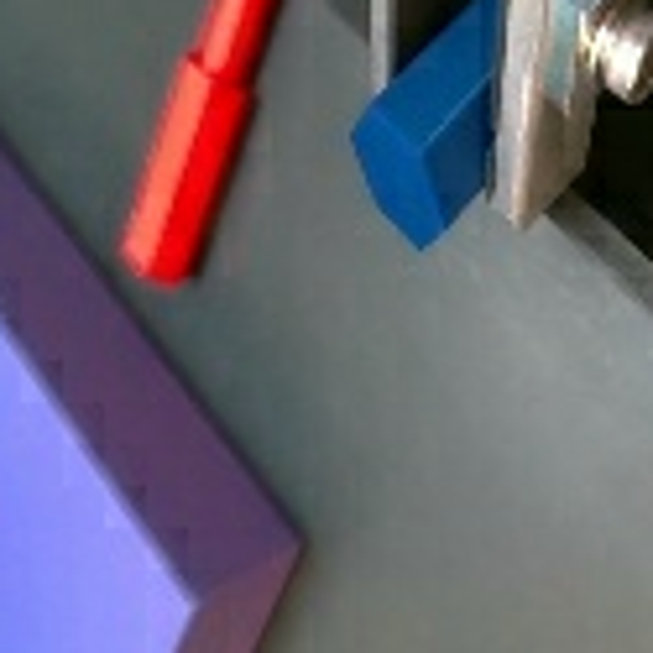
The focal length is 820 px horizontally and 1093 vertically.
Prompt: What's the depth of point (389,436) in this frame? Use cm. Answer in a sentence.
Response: The distance from the camera to point (389,436) is 25.0 centimeters.

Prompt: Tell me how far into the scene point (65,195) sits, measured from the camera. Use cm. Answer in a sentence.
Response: The z-distance from the camera to point (65,195) is 32.5 centimeters.

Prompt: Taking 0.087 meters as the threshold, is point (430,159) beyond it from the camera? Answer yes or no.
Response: yes

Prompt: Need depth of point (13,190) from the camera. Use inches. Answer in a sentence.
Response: The estimated depth of point (13,190) from the camera is 12.6 inches.

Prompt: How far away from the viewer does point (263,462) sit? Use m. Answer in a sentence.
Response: Seen from the camera, point (263,462) lies at a depth of 0.278 meters.

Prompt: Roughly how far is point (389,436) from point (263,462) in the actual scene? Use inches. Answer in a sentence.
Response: A straight line from point (389,436) to point (263,462) would be 1.9 inches long.

